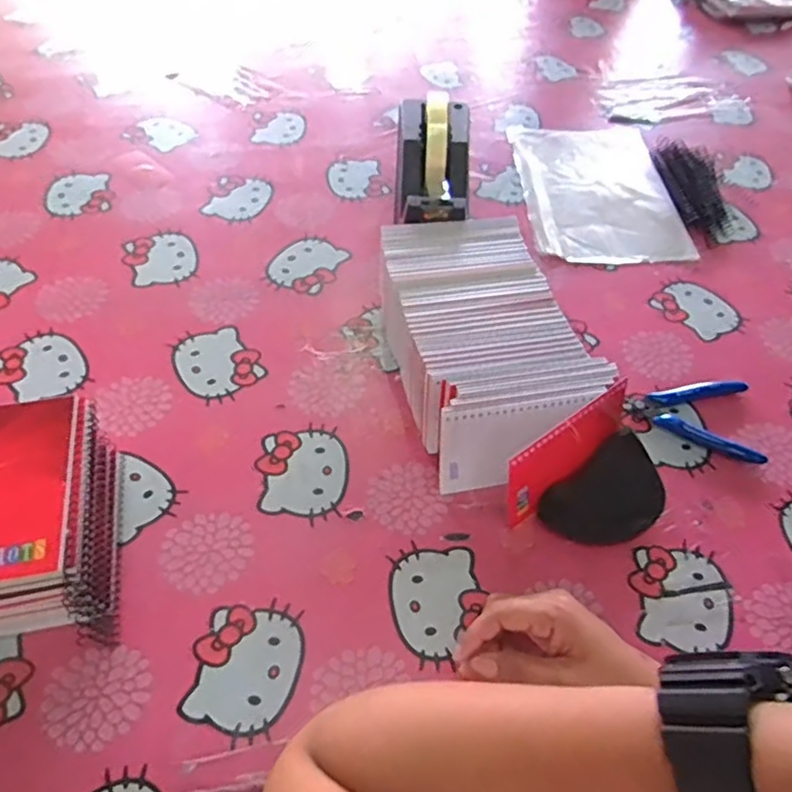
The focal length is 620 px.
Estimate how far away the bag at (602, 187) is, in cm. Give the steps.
Edges: (507, 130), (699, 258)
Real span across the line of sight: about 28.2 cm
Span in pixels = sqrt((699 - 507)^2 + (258 - 130)^2) = 231 px
Distance from the camera = focal length * real span / span in pixels = 620 * 28.2 / 231 = 75.7 cm
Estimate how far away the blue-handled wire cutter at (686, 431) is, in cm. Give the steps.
Edges: (627, 410), (768, 459)
Real span across the line of sight: about 13.4 cm
Span in pixels = sqrt((768 - 627)^2 + (459 - 410)^2) = 149 px
Distance from the camera = focal length * real span / span in pixels = 620 * 13.4 / 149 = 55.8 cm
